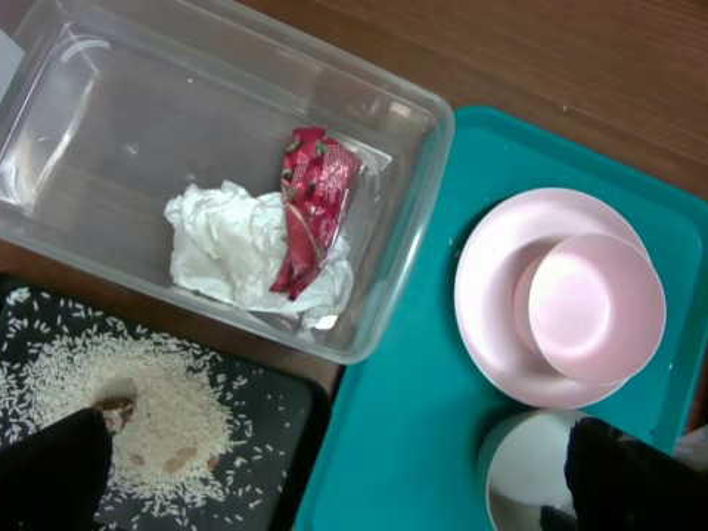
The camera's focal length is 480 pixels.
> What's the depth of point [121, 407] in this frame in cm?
The camera is 35.3 cm from point [121, 407].
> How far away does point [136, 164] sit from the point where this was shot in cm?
Approximately 37.2 cm.
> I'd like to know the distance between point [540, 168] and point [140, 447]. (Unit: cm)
I get 40.8 cm.
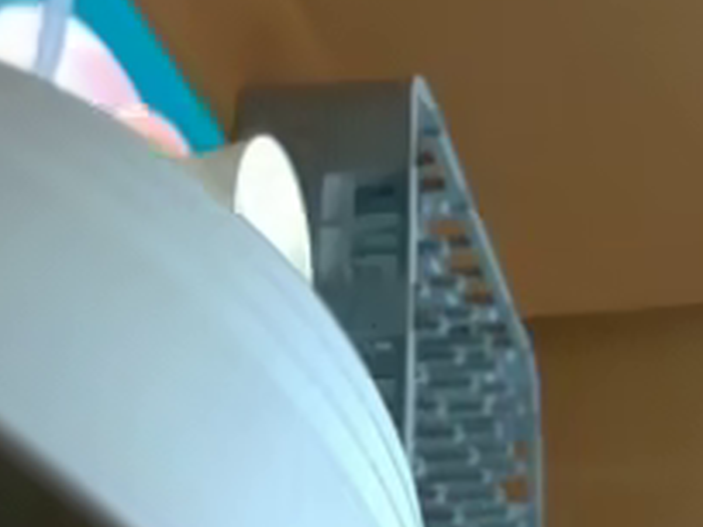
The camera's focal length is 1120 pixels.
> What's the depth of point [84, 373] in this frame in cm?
The camera is 6.8 cm from point [84, 373].
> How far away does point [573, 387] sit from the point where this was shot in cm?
Approximately 124.5 cm.
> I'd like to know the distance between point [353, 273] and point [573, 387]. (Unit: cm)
I get 71.9 cm.
